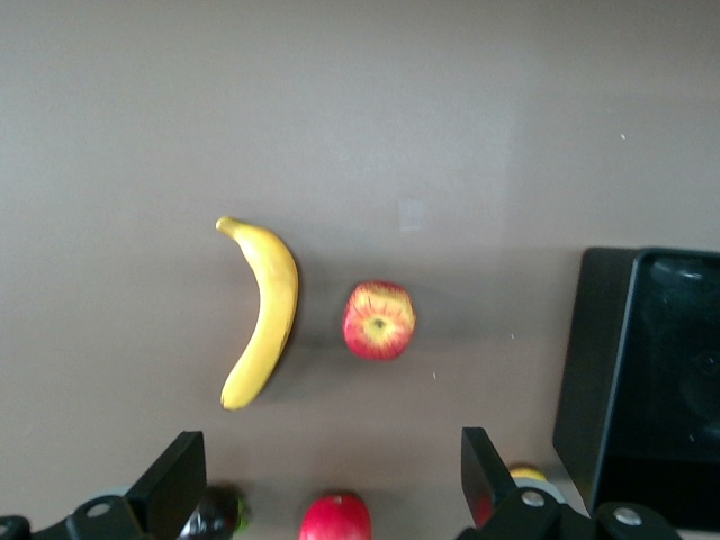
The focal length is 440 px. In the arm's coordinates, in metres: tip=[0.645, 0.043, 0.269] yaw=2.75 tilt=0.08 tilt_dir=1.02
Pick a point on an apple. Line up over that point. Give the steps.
Apple: pixel (378, 320)
Where the gripper would land: (355, 302)
Error right in the picture ≈ 0.020 m
Error up in the picture ≈ -0.015 m
Picture right, in the arm's axes = (cos(yaw), sin(yaw)) = (cos(2.75), sin(2.75)) = (-0.924, 0.382)
Picture up, in the arm's axes = (-sin(yaw), cos(yaw)) = (-0.382, -0.924)
Move = error right × picture right + error up × picture up = 0.020 × (-0.924, 0.382) + (-0.015) × (-0.382, -0.924) = (-0.013, 0.022) m
New position = tip + move = (0.645, 0.043) + (-0.013, 0.022) = (0.632, 0.065) m
Length of the move = √((-0.013)² + 0.022²) = 0.026 m
Already lined up (within 0.02 m)? 0.026 ≥ 0.02, so no
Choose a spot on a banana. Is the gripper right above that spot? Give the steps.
Banana: pixel (271, 261)
Where the gripper would land: (355, 302)
Error right in the picture ≈ -0.078 m
Error up in the picture ≈ 0.035 m
Picture right, in the arm's axes = (cos(yaw), sin(yaw)) = (cos(2.75), sin(2.75)) = (-0.924, 0.382)
Picture up, in the arm's axes = (-sin(yaw), cos(yaw)) = (-0.382, -0.924)
Move = error right × picture right + error up × picture up = -0.078 × (-0.924, 0.382) + 0.035 × (-0.382, -0.924) = (0.059, -0.062) m
New position = tip + move = (0.645, 0.043) + (0.059, -0.062) = (0.704, -0.019) m
Length of the move = √(0.059² + (-0.062)²) = 0.086 m
Lined up (within 0.02 m)? 0.086 ≥ 0.02, so no
